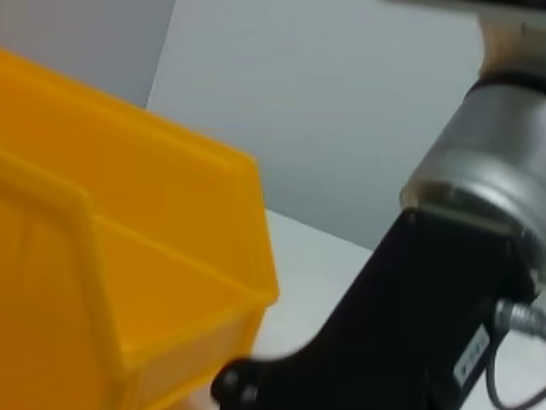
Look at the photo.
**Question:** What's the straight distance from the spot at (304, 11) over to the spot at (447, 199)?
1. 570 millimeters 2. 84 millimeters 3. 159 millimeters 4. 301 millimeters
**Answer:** 1.

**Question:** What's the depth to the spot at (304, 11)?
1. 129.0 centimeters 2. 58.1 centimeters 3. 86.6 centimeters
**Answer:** 3.

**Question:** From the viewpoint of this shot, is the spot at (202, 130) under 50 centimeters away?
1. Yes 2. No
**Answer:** 2.

